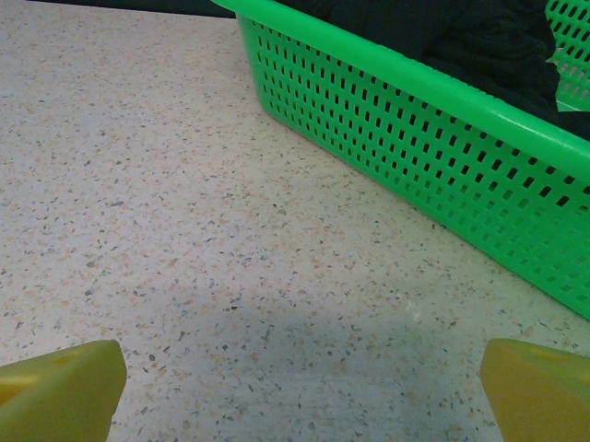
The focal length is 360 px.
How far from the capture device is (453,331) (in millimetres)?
180

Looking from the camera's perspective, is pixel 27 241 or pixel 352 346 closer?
pixel 352 346

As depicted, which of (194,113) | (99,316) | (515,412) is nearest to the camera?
(515,412)

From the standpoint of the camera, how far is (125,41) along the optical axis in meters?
0.351

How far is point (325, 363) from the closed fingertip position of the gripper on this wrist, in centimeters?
8.1

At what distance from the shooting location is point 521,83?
27.1 centimetres

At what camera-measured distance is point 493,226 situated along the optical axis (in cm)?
18.9

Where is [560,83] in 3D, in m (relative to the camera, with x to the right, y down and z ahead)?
(0.226, -0.121, 0.305)

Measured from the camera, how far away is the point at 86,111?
276 millimetres

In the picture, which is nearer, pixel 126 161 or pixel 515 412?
pixel 515 412

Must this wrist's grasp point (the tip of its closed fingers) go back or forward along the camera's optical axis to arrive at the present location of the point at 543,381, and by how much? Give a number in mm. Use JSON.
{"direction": "back", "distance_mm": 22}

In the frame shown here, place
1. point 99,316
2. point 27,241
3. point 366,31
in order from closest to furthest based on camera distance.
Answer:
1. point 99,316
2. point 27,241
3. point 366,31

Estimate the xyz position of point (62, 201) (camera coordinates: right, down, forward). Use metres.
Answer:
(-0.143, -0.014, 0.218)

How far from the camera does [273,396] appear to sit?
0.157m

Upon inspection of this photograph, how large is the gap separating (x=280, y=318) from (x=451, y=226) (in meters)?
0.114

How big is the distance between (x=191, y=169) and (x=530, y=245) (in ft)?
0.668

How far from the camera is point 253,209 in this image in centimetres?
22.4

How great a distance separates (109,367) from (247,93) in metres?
0.263

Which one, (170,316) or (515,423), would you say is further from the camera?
(170,316)

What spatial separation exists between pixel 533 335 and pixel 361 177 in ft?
0.440

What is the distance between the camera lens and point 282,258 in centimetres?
20.2

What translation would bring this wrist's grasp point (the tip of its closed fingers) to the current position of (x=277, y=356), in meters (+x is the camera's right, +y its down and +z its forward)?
(-0.010, 0.027, 0.075)

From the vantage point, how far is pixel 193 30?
37.4 cm

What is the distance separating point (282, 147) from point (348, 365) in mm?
158

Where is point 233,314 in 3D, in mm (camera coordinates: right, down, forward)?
(-31, 45, 179)

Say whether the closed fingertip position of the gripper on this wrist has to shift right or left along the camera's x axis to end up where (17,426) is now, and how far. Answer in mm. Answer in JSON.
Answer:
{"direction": "left", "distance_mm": 48}

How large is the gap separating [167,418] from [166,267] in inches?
2.95
